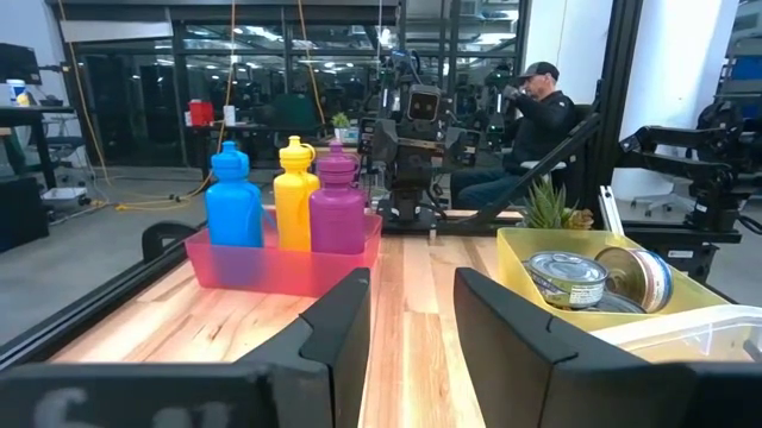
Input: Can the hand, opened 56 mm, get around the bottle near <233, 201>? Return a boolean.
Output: false
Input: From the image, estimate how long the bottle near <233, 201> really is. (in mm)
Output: 137 mm
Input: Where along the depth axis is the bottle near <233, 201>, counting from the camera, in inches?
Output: 20.1 in
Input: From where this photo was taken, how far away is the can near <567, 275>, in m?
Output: 0.430 m
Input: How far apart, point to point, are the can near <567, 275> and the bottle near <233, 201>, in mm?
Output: 421 mm
